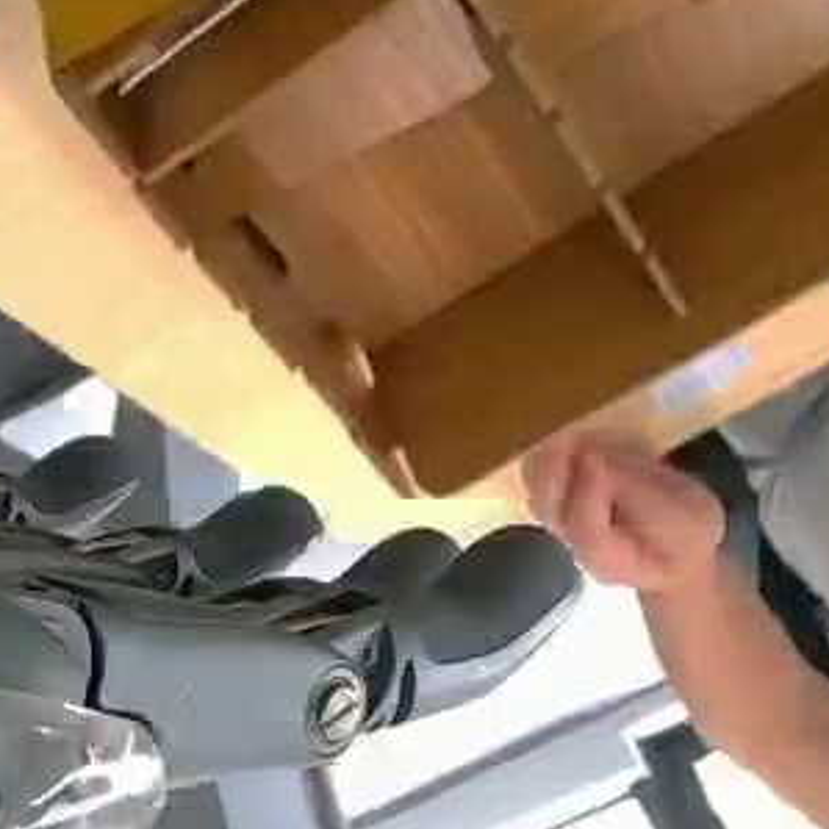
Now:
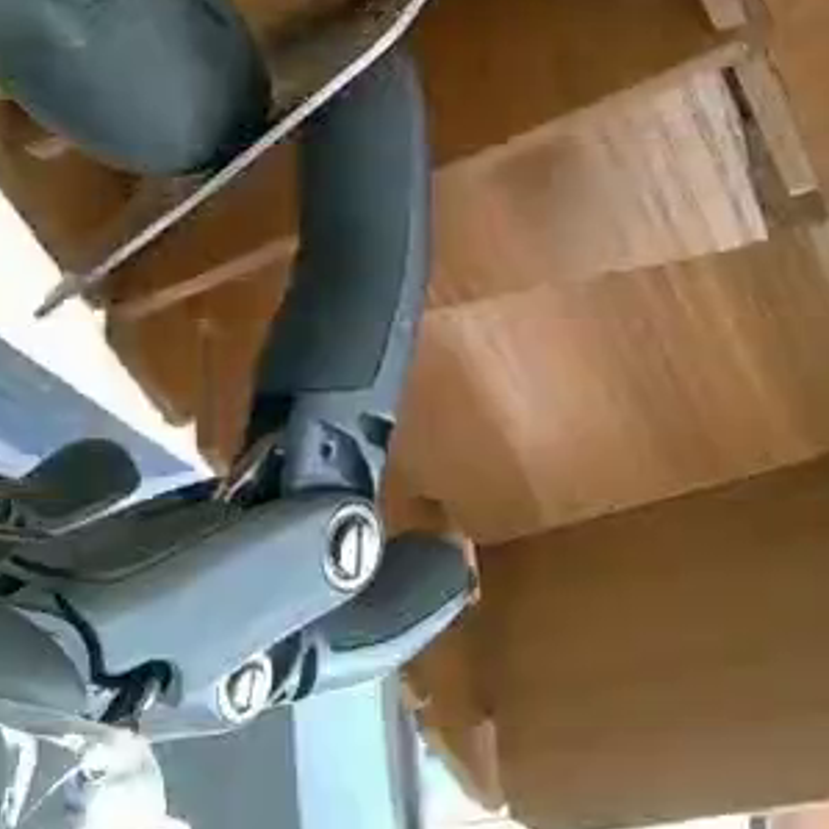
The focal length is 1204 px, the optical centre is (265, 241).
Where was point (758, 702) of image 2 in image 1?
[548, 373]
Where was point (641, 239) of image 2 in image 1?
[424, 90]
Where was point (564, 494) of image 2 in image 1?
[416, 294]
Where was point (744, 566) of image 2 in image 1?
[527, 304]
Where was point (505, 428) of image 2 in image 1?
[367, 256]
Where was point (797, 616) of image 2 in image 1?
[561, 320]
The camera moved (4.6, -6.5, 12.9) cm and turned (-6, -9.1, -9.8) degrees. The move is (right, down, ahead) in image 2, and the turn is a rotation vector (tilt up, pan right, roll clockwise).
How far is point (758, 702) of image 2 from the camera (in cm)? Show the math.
In image 1: (548, 373)
Lens distortion: small
Corrected for the turn = (548, 373) rotated by (6, 9.1, 9.8) degrees = (738, 315)
Disparity in y = 315 - 702 = -387 px
Pixels from centre = 315 - 241 = 74 px
Depth = (focal length * move down - pixels from centre * move ahead) / disparity = (1204 * (-6.5) - 74 * 12.9) / (-387) = (-7826 - 954.6) / (-387) = -8780.6 / (-387) = 22.7 cm
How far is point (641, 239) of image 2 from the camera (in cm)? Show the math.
In image 1: (424, 90)
Lens distortion: small
Corrected for the turn = (424, 90) rotated by (6, 9.1, 9.8) degrees = (665, 0)
Disparity in y = 0 - 239 = -239 px
Pixels from centre = 0 - 241 = -241 px
Depth = (focal length * move down - pixels from centre * move ahead) / disparity = (1204 * (-6.5) - (-241) * 12.9) / (-239) = (-7826 - (-3108.9)) / (-239) = -4717.1 / (-239) = 19.7 cm
